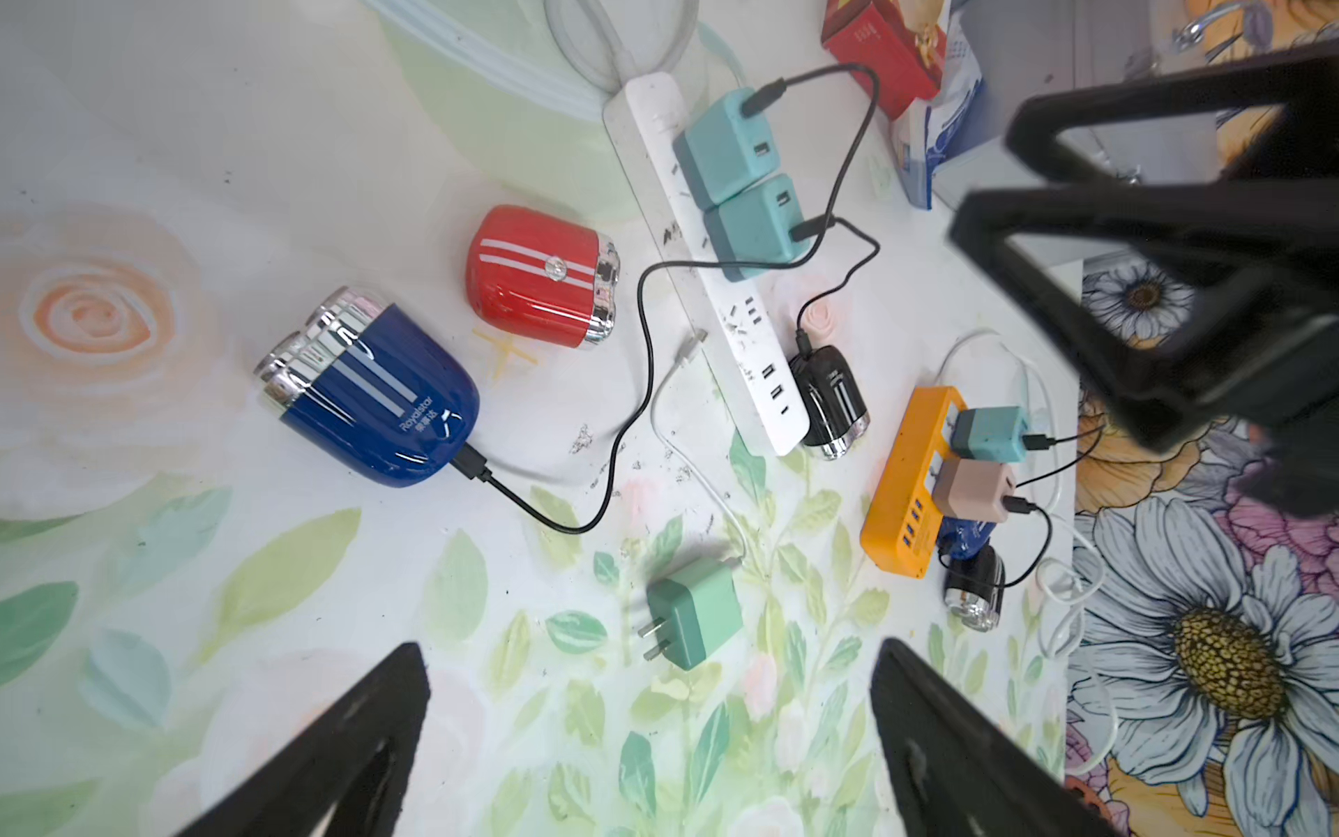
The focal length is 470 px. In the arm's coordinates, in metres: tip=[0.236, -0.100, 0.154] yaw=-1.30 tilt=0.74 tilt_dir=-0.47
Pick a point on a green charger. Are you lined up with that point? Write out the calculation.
Green charger: pixel (694, 602)
Spot straight below the gripper: (489, 533)
Gap right in the picture ≈ 0.103 m
Gap up in the picture ≈ -0.042 m
Picture right, in the arm's axes = (cos(yaw), sin(yaw)) = (cos(-1.30), sin(-1.30)) = (0.267, -0.964)
Picture up, in the arm's axes = (-sin(yaw), cos(yaw)) = (0.964, 0.267)
Move = gap right · picture right + gap up · picture up = 0.103 · (0.267, -0.964) + (-0.042) · (0.964, 0.267) = (-0.013, -0.111) m
Target = tip + move = (0.236, -0.100) + (-0.013, -0.111) = (0.223, -0.211) m
Length of the move = √((-0.013)² + (-0.111)²) = 0.112 m
Lined up (within 0.02 m)? 0.112 ≥ 0.02, so no
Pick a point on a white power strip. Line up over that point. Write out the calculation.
White power strip: pixel (644, 114)
Spot straight below the gripper: (489, 533)
Gap right in the picture ≈ 0.074 m
Gap up in the picture ≈ 0.206 m
Picture right, in the arm's axes = (cos(yaw), sin(yaw)) = (cos(-1.30), sin(-1.30)) = (0.267, -0.964)
Picture up, in the arm's axes = (-sin(yaw), cos(yaw)) = (0.964, 0.267)
Move = gap right · picture right + gap up · picture up = 0.074 · (0.267, -0.964) + 0.206 · (0.964, 0.267) = (0.218, -0.016) m
Target = tip + move = (0.236, -0.100) + (0.218, -0.016) = (0.454, -0.116) m
Length of the move = √(0.218² + (-0.016)²) = 0.219 m
Lined up to begin with (within 0.02 m)? 0.219 ≥ 0.02, so no
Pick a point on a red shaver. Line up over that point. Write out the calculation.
Red shaver: pixel (541, 271)
Spot straight below the gripper: (489, 533)
Gap right in the picture ≈ 0.015 m
Gap up in the picture ≈ 0.112 m
Picture right, in the arm's axes = (cos(yaw), sin(yaw)) = (cos(-1.30), sin(-1.30)) = (0.267, -0.964)
Picture up, in the arm's axes = (-sin(yaw), cos(yaw)) = (0.964, 0.267)
Move = gap right · picture right + gap up · picture up = 0.015 · (0.267, -0.964) + 0.112 · (0.964, 0.267) = (0.112, 0.015) m
Target = tip + move = (0.236, -0.100) + (0.112, 0.015) = (0.348, -0.085) m
Length of the move = √(0.112² + 0.015²) = 0.113 m
Lined up to begin with (within 0.02 m)? 0.113 ≥ 0.02, so no
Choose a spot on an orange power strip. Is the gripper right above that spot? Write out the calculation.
Orange power strip: pixel (899, 533)
Spot straight below the gripper: (489, 533)
Gap right in the picture ≈ 0.300 m
Gap up in the picture ≈ -0.028 m
Picture right, in the arm's axes = (cos(yaw), sin(yaw)) = (cos(-1.30), sin(-1.30)) = (0.267, -0.964)
Picture up, in the arm's axes = (-sin(yaw), cos(yaw)) = (0.964, 0.267)
Move = gap right · picture right + gap up · picture up = 0.300 · (0.267, -0.964) + (-0.028) · (0.964, 0.267) = (0.053, -0.297) m
Target = tip + move = (0.236, -0.100) + (0.053, -0.297) = (0.289, -0.397) m
Length of the move = √(0.053² + (-0.297)²) = 0.302 m
Lined up (within 0.02 m)? 0.302 ≥ 0.02, so no
